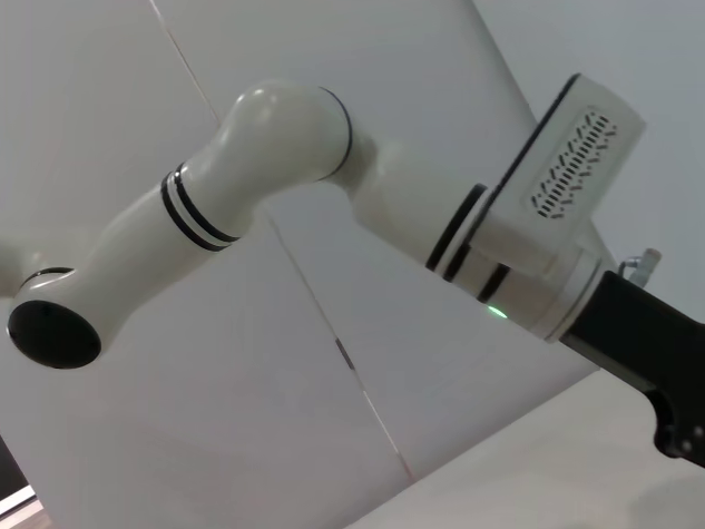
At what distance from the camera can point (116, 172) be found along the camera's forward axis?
840 millimetres

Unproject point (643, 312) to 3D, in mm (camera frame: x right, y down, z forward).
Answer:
(179, 29, 416)

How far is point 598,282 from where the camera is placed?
0.415 m

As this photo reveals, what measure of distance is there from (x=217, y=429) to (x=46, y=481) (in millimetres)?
207

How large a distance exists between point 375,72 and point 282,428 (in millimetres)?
482

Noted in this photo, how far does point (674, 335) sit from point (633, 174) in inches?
18.24

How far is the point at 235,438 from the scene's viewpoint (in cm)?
85.8

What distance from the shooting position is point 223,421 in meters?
0.856

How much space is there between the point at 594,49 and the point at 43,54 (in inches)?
25.84

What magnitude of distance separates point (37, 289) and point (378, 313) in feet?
1.625

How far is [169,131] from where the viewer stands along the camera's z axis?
85.1 cm

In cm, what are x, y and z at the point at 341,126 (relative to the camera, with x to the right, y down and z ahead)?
(-0.7, -8.7, 42.4)

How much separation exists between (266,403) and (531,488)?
0.357 m

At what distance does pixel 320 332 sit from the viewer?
87.9cm

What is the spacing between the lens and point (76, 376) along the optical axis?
82.7 cm

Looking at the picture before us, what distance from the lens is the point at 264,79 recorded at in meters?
0.874

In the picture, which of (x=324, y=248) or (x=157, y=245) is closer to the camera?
(x=157, y=245)

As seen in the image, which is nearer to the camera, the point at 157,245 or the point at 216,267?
the point at 157,245

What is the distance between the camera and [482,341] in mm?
915

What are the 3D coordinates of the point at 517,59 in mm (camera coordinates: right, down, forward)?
(227, -282, 933)
